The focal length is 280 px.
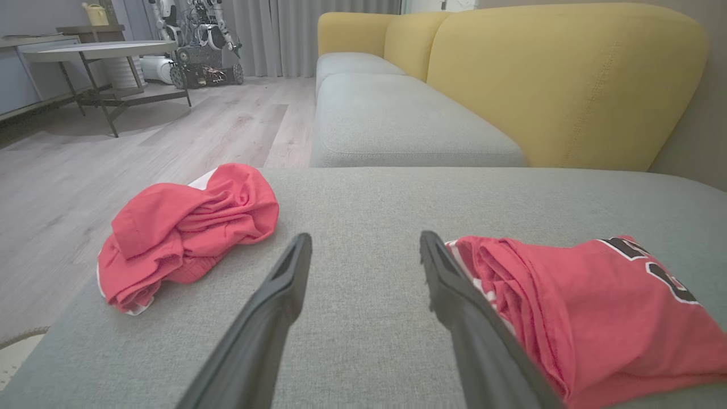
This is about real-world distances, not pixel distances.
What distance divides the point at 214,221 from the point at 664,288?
1.356 feet

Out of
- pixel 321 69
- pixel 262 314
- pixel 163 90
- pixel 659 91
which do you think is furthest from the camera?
pixel 163 90

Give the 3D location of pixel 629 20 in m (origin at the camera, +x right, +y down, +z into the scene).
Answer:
(0.555, -0.411, 0.540)

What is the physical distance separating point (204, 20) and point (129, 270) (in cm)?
349.2

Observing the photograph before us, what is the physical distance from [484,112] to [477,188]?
2.289ft

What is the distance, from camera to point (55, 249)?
2.696ft

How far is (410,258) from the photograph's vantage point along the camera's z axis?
30.0cm

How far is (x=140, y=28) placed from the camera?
9.737 ft

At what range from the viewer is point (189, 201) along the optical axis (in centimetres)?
28.2

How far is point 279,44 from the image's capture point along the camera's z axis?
328.6 cm

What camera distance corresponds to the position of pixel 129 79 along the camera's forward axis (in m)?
2.497

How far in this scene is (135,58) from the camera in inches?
99.04

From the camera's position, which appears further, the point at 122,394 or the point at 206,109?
the point at 206,109

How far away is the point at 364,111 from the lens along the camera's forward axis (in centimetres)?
83.8

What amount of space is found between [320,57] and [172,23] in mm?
1718

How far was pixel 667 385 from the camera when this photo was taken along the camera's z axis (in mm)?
199

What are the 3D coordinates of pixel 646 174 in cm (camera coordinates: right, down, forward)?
(59.6, -8.9, 55.8)

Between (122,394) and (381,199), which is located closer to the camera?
(122,394)

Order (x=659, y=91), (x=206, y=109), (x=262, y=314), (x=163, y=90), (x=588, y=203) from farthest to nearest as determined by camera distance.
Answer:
(x=163, y=90)
(x=206, y=109)
(x=659, y=91)
(x=588, y=203)
(x=262, y=314)

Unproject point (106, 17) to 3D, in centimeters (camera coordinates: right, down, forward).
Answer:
(-213.7, -164.9, 214.4)

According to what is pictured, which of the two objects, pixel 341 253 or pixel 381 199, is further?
pixel 381 199

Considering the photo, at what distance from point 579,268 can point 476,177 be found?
0.905 feet
